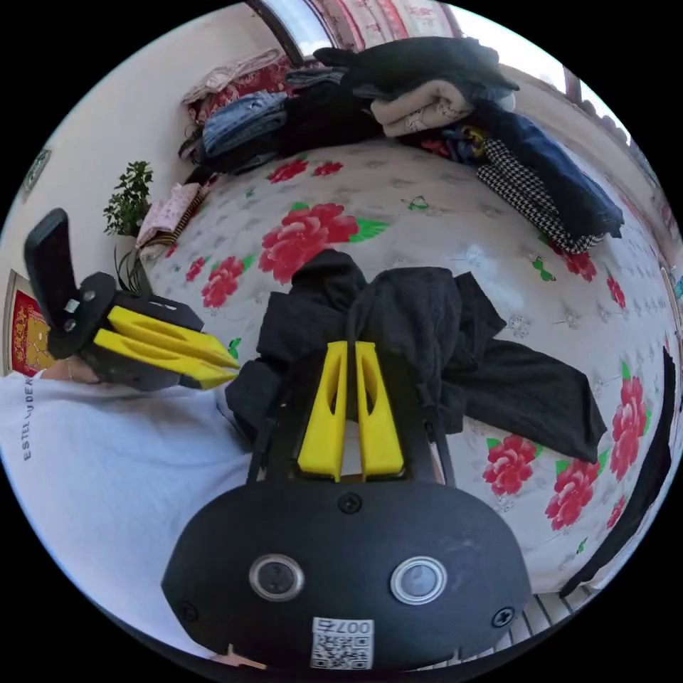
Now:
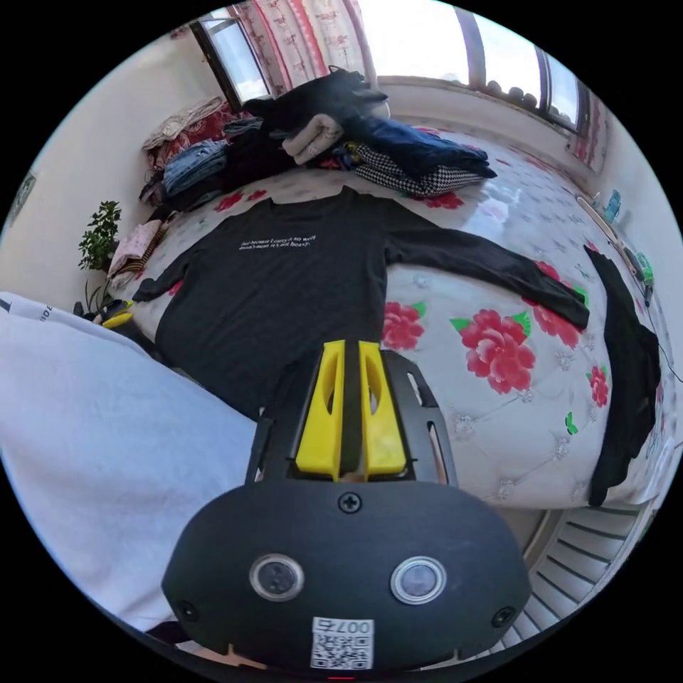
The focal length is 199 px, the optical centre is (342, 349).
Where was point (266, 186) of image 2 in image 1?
[341, 158]
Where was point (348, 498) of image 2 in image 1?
on the gripper
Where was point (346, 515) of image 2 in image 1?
on the gripper
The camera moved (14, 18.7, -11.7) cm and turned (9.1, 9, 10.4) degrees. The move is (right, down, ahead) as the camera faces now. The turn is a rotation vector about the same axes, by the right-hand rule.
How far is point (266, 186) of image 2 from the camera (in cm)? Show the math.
Same point in image 1: (341, 158)
Lens distortion: too large to triangulate
Depth ≈ 63.7 cm
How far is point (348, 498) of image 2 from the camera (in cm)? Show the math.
Same point in image 1: it moves with the camera, so can't triangulate
Depth ≈ 4.7 cm
